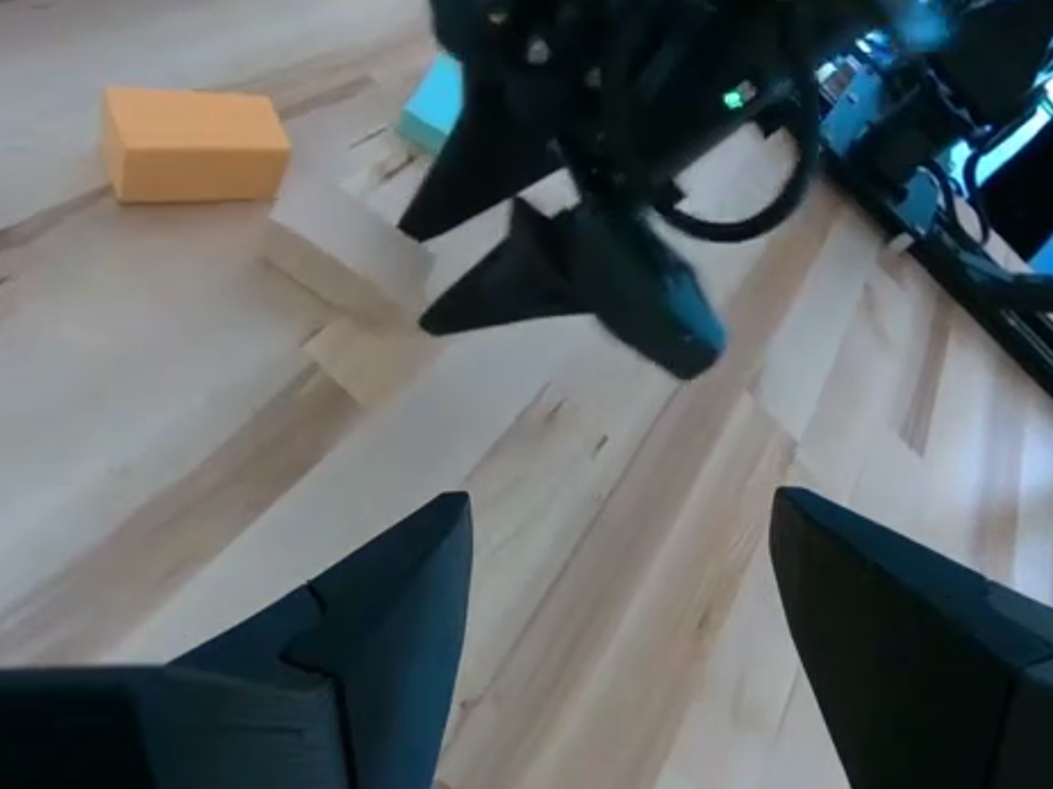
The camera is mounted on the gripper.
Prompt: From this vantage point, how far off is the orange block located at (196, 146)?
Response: 270mm

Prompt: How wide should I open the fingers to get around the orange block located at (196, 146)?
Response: 42mm

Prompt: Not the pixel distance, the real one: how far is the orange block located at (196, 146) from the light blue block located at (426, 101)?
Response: 134mm

